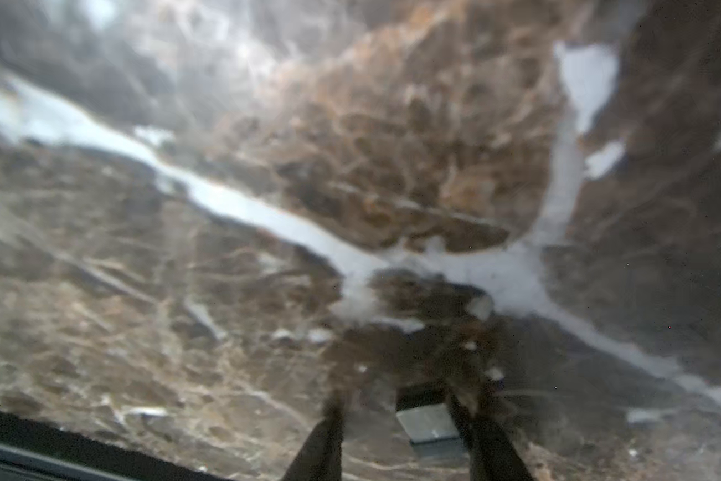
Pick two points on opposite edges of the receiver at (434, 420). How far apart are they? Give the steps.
True size ≈ 1.7 cm
Endpoints: (398, 422), (468, 419)
Size in the image = √((468 − 398)² + (422 − 419)²) = 70 px
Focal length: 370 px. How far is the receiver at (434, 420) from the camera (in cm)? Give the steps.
Depth = focal length × true size ÷ size in the image = 370 × 1.7 ÷ 70 = 9.0 cm
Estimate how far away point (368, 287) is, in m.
0.067
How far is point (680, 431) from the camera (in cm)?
9.4
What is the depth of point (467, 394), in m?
0.086
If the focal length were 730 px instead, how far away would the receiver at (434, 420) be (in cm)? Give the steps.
Depth = focal length × true size ÷ size in the image = 730 × 1.7 ÷ 70 = 17.7 cm
